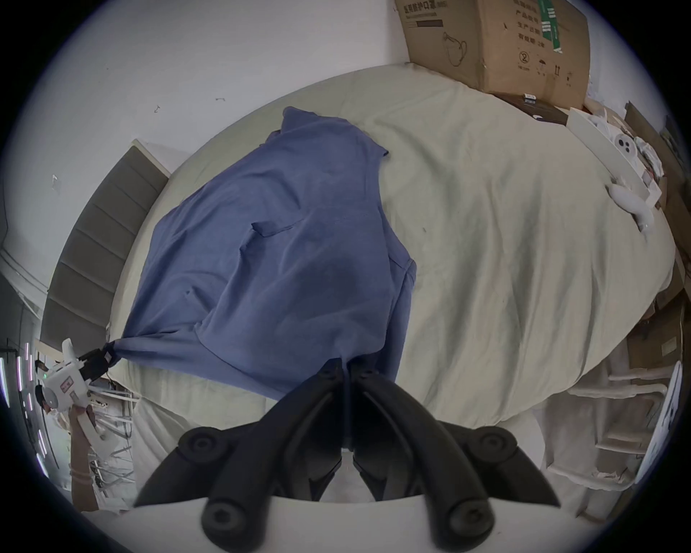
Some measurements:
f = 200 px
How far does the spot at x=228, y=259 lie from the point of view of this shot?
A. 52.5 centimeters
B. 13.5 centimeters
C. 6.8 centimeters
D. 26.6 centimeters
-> D. 26.6 centimeters
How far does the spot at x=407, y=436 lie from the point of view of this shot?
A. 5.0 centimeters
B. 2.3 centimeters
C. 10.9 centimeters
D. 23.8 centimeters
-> A. 5.0 centimeters
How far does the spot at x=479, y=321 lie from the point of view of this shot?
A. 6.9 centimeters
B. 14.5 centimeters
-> B. 14.5 centimeters
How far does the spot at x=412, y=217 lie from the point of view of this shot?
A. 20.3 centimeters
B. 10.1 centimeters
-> A. 20.3 centimeters
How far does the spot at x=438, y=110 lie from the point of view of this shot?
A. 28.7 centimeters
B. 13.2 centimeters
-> A. 28.7 centimeters
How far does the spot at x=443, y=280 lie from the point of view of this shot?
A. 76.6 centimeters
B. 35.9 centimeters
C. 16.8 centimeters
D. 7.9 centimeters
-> C. 16.8 centimeters
